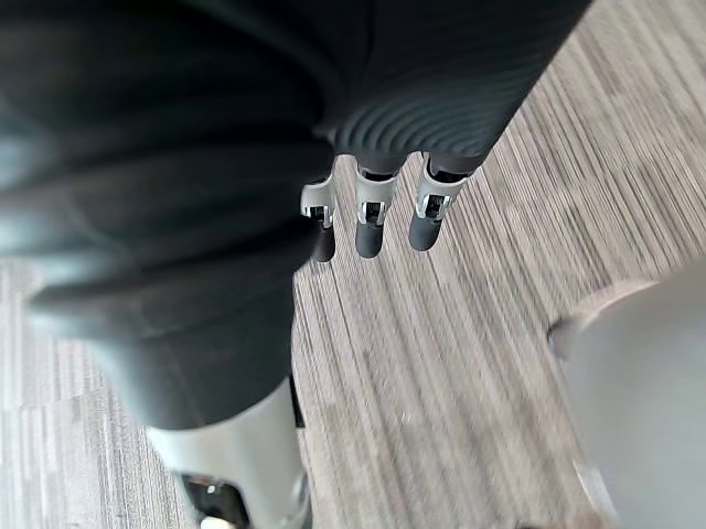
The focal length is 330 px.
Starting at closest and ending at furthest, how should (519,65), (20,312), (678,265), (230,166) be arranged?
(230,166), (519,65), (678,265), (20,312)

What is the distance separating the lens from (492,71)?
0.068m

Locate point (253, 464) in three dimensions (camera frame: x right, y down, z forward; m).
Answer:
(-0.017, 0.035, 0.063)

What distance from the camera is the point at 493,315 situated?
0.542m

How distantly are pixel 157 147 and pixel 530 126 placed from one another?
2.183 feet

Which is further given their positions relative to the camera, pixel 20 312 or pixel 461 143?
pixel 20 312

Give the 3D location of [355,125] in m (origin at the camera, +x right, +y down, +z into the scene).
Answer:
(0.003, -0.035, 0.075)

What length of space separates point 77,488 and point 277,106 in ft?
3.802

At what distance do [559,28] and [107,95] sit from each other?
76 mm

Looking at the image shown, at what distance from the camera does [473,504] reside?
51.5cm

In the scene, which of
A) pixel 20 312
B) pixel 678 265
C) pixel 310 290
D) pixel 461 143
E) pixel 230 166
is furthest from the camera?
pixel 20 312

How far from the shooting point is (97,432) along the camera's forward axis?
32.39 inches

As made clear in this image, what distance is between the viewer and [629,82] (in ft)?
1.695

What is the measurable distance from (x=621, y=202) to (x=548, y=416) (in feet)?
1.121

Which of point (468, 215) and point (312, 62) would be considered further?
point (468, 215)

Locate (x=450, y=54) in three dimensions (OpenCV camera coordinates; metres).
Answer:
(0.019, -0.041, 0.061)

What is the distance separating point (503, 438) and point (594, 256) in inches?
12.25

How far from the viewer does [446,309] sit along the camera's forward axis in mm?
570

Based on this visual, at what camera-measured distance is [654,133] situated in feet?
1.628

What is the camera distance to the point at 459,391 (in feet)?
1.786

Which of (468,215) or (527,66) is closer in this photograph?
(527,66)

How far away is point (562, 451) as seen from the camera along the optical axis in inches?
19.09

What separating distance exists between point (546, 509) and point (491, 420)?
137 millimetres
